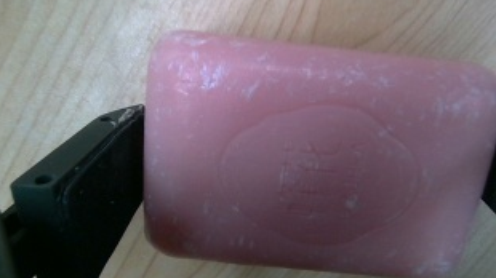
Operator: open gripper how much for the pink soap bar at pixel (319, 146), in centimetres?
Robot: 4.5 centimetres.
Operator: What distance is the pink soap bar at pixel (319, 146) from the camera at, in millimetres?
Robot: 66 millimetres.
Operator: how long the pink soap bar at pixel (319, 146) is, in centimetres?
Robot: 6.9 centimetres.
